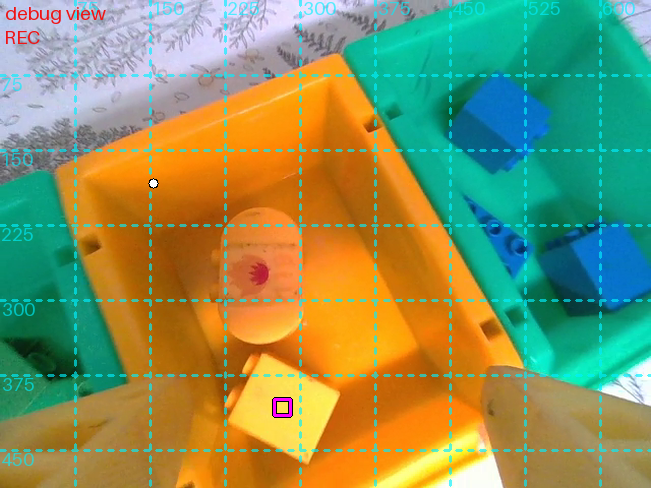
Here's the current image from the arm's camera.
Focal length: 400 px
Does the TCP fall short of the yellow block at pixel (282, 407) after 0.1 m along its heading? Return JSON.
{"estimate": false}
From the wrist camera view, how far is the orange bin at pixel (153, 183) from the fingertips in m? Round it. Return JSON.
{"estimate_m": 0.12}
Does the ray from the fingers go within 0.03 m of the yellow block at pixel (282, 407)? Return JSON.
{"estimate": false}
